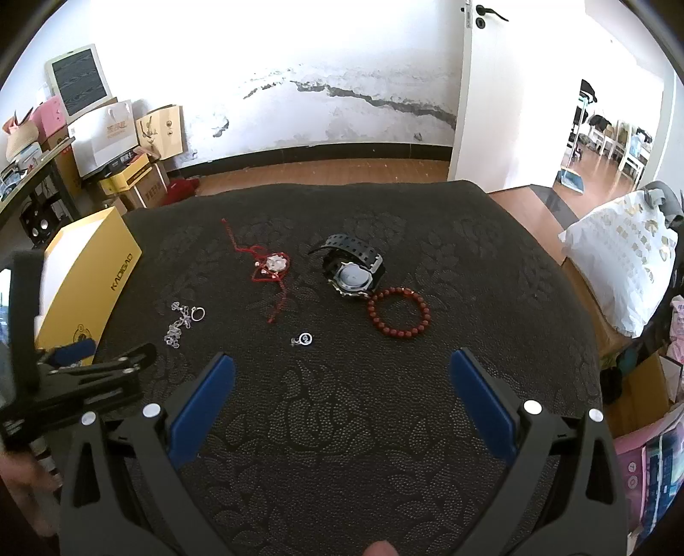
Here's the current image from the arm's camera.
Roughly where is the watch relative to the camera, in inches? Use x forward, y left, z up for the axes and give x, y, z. (9.9, -0.6, 0.7)
